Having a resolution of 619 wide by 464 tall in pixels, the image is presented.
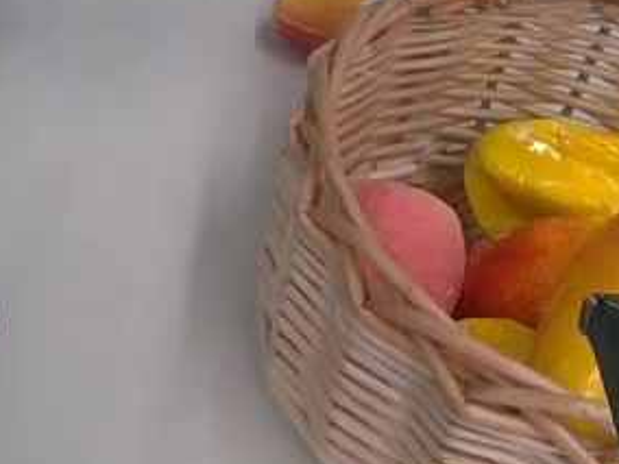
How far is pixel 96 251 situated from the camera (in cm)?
32.7

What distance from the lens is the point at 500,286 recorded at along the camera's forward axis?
0.29 metres

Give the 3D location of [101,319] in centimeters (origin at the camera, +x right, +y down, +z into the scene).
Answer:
(-7.6, 3.1, 30.7)

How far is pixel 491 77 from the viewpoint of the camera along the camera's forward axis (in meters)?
0.34

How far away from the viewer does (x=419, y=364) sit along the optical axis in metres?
0.21

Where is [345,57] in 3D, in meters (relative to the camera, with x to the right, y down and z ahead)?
(0.011, -0.053, 0.266)

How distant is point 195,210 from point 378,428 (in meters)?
0.14

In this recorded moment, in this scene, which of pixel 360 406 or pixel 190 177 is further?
pixel 190 177

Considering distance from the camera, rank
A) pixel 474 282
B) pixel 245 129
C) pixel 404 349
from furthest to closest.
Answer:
pixel 245 129 → pixel 474 282 → pixel 404 349

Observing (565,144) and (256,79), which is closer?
(565,144)

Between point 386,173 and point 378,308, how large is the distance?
0.13m

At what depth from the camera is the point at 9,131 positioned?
14.28 inches

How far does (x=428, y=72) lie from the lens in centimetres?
31.9

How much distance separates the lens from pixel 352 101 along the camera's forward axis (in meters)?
0.29

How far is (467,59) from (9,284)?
7.49 inches

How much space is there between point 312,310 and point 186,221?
116 millimetres

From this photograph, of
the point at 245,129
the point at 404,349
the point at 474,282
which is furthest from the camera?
the point at 245,129

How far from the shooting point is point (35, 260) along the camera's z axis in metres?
0.32

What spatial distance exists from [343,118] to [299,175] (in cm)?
5.5

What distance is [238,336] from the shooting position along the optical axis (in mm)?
310

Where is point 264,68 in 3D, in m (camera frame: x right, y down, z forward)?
(-0.022, -0.079, 0.415)

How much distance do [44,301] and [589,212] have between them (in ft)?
0.65

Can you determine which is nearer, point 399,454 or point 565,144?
point 399,454
